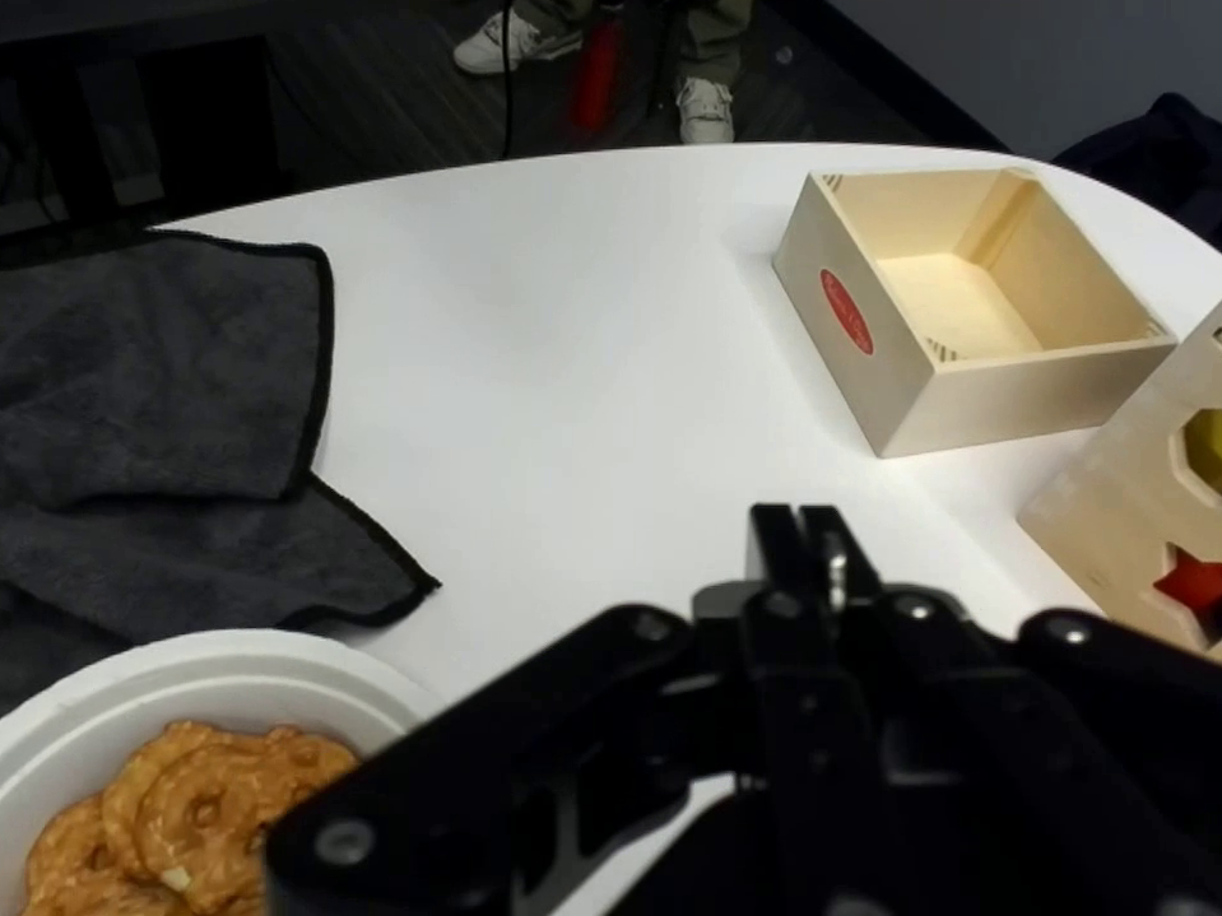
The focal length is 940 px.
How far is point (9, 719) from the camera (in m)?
0.24
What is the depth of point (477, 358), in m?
0.42
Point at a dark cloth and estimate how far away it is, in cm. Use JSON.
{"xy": [66, 506], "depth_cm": 32.8}
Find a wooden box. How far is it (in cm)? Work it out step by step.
Pixel: (989, 338)
Opposite edges: (804, 323), (1117, 276)
Apparent span = √((1117 - 804)² + (323 - 276)²) = 317 px
Physical span ≈ 14.9 cm
Depth = focal length × physical span / apparent span = 940 × 14.9 / 317 = 44.2 cm
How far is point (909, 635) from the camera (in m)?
0.12
